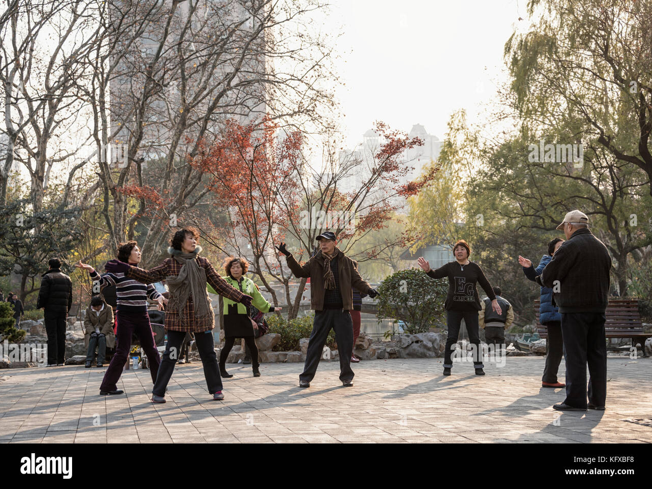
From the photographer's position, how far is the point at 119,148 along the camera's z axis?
2157 cm

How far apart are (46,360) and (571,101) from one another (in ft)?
63.4

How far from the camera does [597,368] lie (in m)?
6.83

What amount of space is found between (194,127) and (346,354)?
16980 mm

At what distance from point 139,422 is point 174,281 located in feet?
5.92

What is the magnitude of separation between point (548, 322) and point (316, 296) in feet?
9.92

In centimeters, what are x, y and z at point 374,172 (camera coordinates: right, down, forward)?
(108, -161, 1584)

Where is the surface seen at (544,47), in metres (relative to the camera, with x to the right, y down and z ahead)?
(7.74, -6.96, 24.99)

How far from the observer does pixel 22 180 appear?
37.8 metres

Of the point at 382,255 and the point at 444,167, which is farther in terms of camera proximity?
the point at 382,255

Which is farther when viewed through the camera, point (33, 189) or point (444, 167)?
point (444, 167)

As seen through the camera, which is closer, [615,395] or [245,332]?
[615,395]

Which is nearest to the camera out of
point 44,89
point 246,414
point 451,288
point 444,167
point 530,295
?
point 246,414

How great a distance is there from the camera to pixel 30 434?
5.73 m

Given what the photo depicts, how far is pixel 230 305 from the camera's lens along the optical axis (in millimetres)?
10901

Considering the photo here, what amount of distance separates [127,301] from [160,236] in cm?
1361

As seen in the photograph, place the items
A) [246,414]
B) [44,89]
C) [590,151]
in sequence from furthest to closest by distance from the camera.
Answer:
1. [590,151]
2. [44,89]
3. [246,414]

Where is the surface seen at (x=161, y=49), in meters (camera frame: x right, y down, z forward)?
(-4.69, -5.56, 20.20)

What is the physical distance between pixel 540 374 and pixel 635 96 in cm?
1357

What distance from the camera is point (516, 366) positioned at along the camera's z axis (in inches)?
493

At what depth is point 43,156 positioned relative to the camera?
75.4ft

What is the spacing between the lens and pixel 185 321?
7.64 meters

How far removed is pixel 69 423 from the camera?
627 cm
